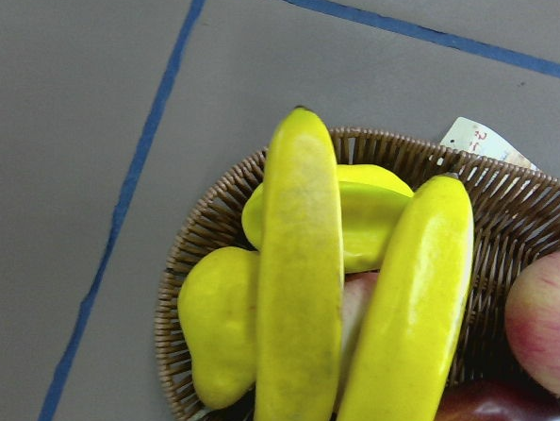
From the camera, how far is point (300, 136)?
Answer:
approximately 21 cm
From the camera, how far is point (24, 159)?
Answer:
approximately 32 cm
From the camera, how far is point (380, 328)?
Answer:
approximately 19 cm
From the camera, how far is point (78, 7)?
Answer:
approximately 33 cm
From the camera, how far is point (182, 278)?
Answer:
approximately 27 cm
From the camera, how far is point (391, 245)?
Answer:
approximately 21 cm
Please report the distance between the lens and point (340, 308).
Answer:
approximately 19 cm
